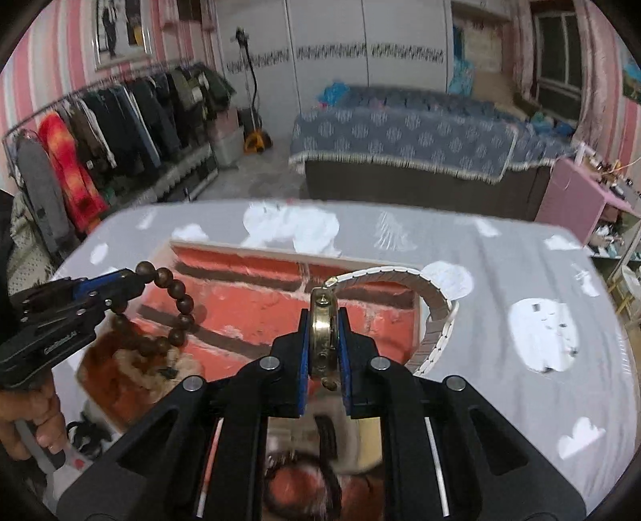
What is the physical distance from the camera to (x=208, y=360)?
0.671 feet

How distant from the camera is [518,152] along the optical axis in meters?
0.999

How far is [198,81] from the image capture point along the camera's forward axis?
1613mm

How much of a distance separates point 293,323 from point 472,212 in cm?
150.6

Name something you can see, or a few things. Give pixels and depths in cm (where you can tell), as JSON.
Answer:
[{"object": "gold watch", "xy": [323, 333], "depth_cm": 9.6}, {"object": "cream scrunchie", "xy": [160, 369], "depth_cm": 17.5}, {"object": "white band", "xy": [437, 317]}]

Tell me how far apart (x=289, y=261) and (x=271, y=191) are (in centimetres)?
186.9

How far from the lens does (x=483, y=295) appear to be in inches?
8.64

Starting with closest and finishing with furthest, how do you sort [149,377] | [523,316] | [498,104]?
[149,377], [523,316], [498,104]

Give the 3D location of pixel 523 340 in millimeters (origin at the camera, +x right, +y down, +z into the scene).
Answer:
(200, 84, 171)

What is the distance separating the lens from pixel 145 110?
1.158 meters

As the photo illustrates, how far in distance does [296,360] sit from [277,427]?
0.111 m

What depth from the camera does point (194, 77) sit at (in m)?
1.539

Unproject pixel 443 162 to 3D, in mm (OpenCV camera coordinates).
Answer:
(677, -511, 1171)

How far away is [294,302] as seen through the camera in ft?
0.815

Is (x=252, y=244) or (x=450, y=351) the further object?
(x=252, y=244)

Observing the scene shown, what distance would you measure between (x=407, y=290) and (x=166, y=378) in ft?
0.815

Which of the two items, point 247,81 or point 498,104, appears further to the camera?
point 247,81

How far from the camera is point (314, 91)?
266.8cm
